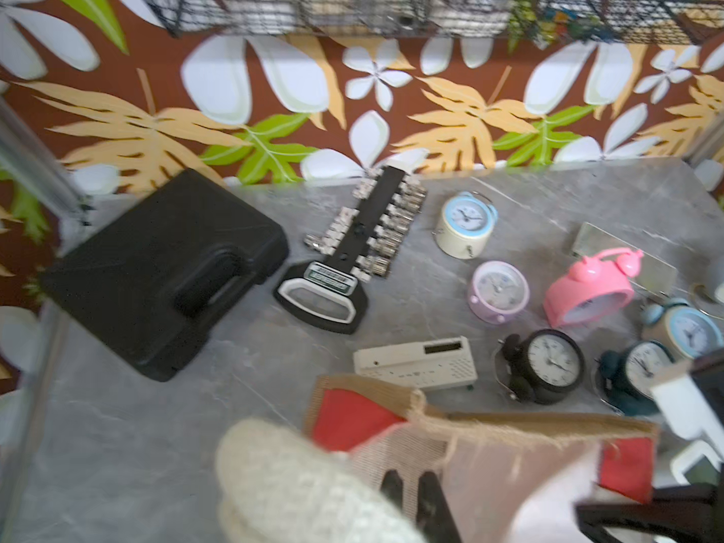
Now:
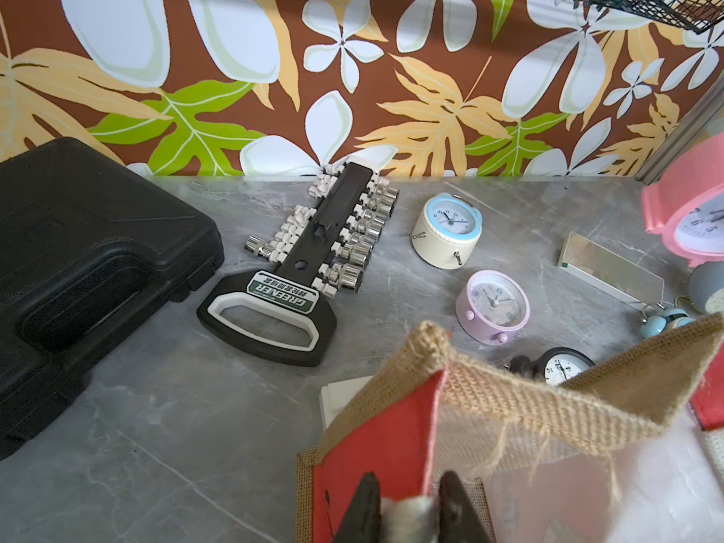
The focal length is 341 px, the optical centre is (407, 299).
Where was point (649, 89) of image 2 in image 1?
[687, 72]
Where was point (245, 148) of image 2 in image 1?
[305, 160]
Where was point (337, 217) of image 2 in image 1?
[373, 217]
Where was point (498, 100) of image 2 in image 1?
[521, 101]
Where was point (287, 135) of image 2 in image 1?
[336, 148]
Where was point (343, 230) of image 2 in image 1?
[377, 227]
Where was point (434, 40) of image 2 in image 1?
[455, 61]
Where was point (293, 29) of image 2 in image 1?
[337, 70]
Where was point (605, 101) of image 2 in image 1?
[636, 89]
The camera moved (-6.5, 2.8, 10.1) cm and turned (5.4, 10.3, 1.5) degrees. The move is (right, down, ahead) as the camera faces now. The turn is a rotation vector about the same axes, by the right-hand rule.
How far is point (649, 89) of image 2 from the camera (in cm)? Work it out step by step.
Same point in image 1: (687, 72)
Lens distortion: small, but non-square pixels can throw off triangulation
Depth by eye ≈ 60.4 cm
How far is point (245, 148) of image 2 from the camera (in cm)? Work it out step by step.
Same point in image 1: (305, 160)
Lens distortion: small, but non-square pixels can throw off triangulation
Depth by eye ≈ 46.3 cm
